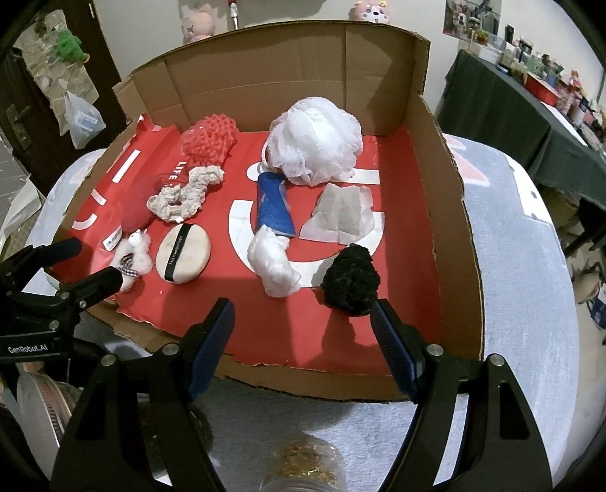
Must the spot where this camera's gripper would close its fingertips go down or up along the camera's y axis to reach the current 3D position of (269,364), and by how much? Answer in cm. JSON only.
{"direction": "down", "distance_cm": 4.0}

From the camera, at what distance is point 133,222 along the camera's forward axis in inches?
7.56

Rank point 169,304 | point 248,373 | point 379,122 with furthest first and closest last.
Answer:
point 379,122, point 169,304, point 248,373

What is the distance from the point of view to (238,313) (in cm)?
15.9

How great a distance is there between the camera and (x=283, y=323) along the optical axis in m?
0.153

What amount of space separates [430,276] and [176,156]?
32.0 cm

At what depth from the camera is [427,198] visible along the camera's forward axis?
16.1cm

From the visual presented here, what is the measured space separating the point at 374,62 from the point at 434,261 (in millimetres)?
194

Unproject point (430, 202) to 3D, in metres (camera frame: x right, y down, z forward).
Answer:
(0.097, -0.030, 0.155)

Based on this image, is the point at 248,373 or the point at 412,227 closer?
the point at 248,373

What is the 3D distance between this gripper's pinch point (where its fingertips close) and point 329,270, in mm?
31

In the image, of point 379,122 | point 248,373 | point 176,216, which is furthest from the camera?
point 379,122

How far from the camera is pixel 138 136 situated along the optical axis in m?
0.247

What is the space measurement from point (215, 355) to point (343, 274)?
0.085 meters

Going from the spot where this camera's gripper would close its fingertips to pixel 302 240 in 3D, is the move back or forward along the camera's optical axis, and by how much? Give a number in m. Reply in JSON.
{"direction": "forward", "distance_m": 0.058}

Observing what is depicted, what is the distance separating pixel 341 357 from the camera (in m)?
0.137

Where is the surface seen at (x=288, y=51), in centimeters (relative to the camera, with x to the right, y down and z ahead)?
(-1.3, -19.2, 17.9)

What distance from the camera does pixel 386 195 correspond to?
204mm

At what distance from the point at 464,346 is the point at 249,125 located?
0.307m

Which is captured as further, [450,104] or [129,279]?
[450,104]

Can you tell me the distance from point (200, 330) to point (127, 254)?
0.166 m

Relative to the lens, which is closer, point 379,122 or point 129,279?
point 129,279

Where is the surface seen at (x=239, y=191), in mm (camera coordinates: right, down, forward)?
(-60, -49, 220)

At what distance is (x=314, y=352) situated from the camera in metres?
0.141

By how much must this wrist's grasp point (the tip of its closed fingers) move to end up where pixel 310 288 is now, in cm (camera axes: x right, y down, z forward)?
(0.5, -0.3, 3.6)

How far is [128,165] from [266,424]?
0.327 meters

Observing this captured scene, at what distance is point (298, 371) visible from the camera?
12.7 cm
